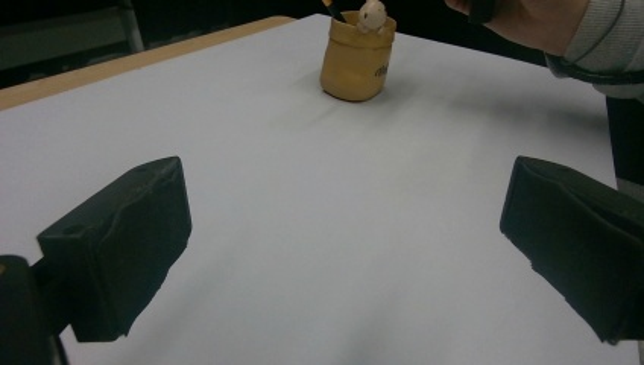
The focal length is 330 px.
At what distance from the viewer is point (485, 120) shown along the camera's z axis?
1.182 feet

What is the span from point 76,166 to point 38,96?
0.191 m

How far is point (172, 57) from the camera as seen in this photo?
0.480 m

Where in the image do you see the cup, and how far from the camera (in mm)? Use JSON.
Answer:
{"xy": [357, 61], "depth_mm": 339}

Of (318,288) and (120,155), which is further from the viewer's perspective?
(120,155)

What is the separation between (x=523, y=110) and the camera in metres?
0.392

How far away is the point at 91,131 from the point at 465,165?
0.333m

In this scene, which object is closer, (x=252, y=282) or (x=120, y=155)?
(x=252, y=282)

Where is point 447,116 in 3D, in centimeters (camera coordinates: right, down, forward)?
(14.0, -7.2, 36.2)

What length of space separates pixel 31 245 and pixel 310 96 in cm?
27.8

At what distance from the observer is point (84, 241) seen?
5.3 centimetres

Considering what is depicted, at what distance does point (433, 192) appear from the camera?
0.848ft

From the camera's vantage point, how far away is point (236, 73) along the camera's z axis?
0.412 meters

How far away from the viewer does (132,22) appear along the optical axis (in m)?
1.510

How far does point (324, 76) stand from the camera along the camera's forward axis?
363 millimetres

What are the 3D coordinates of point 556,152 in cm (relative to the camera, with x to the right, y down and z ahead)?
(23.2, -2.8, 32.0)

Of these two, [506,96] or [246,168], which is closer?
[246,168]

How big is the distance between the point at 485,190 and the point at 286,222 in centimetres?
16.4
